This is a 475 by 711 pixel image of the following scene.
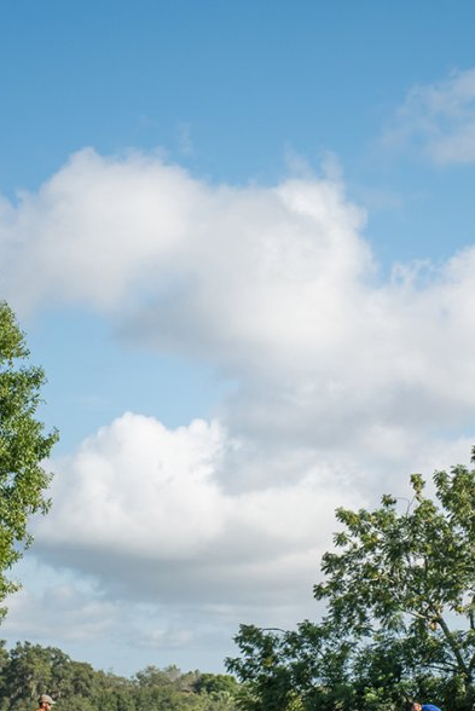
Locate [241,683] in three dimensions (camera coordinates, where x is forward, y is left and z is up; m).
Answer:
(43.53, -0.14, -12.07)

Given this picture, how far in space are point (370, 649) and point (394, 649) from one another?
3.17 feet

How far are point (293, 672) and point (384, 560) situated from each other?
5.20 metres

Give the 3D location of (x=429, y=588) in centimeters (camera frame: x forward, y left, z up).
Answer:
(4163, -672, -814)

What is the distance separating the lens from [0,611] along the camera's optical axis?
35545mm

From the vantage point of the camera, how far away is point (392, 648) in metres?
40.7

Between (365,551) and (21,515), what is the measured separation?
13.2 metres

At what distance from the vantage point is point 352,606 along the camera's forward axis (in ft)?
138

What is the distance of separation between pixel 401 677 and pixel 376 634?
1.90m

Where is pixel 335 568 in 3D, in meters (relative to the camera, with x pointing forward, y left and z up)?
(43.19, -3.55, -7.74)

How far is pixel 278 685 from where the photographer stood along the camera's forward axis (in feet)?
136

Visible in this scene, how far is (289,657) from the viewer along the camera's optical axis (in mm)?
42212

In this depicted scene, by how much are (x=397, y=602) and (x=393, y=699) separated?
360 cm

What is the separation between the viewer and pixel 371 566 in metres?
42.6

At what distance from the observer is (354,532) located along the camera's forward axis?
4309 centimetres

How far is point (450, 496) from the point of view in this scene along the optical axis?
43039 millimetres

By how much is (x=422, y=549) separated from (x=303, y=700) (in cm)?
674

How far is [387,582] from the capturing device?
1674 inches
